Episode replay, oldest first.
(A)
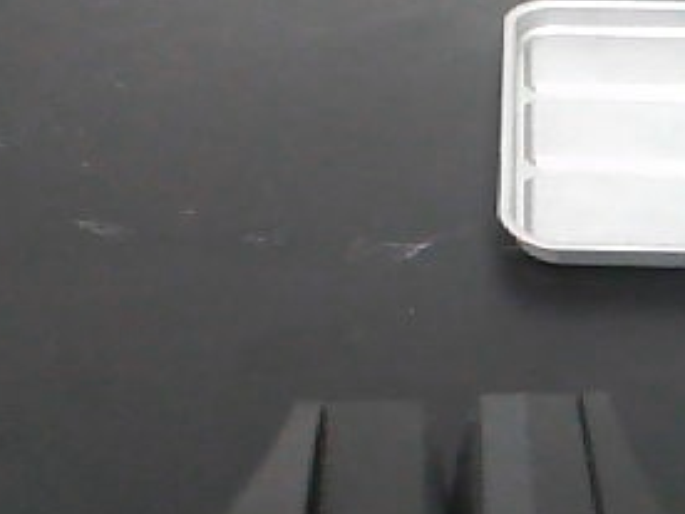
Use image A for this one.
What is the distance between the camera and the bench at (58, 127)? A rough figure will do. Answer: 42 cm
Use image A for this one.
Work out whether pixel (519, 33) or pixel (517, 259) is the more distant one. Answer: pixel (519, 33)
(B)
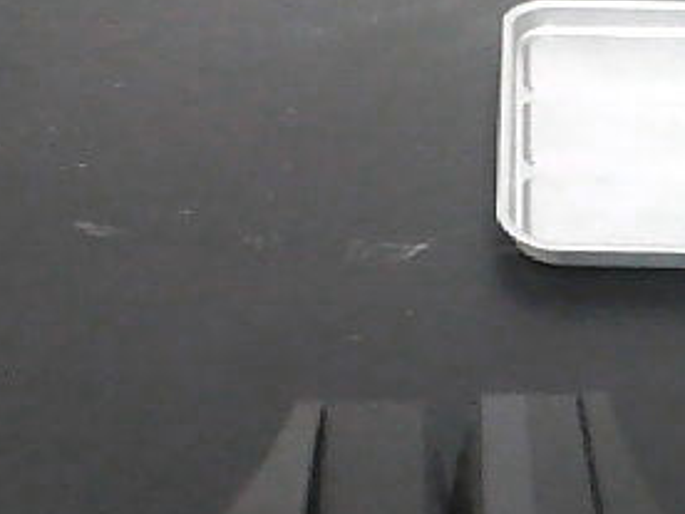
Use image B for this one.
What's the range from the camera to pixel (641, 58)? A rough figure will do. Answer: 42 cm
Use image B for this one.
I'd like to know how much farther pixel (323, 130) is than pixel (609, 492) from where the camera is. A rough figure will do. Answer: 31 cm
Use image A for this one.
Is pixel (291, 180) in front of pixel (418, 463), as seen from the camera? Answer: no
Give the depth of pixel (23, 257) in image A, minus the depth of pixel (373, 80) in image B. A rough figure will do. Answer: -7 cm
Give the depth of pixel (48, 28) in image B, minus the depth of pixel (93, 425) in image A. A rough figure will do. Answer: 16 cm
